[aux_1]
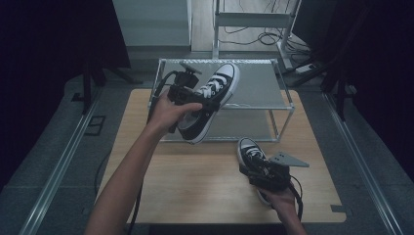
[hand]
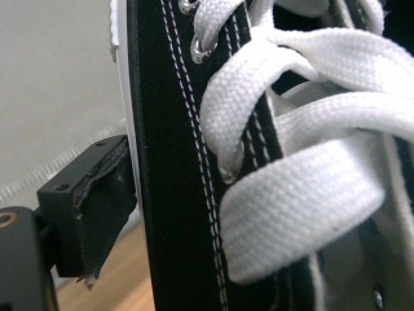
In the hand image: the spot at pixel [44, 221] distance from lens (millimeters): 74
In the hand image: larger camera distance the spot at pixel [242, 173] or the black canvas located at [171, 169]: black canvas located at [171, 169]
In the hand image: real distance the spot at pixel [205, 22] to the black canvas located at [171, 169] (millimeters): 41
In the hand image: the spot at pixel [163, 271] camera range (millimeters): 87
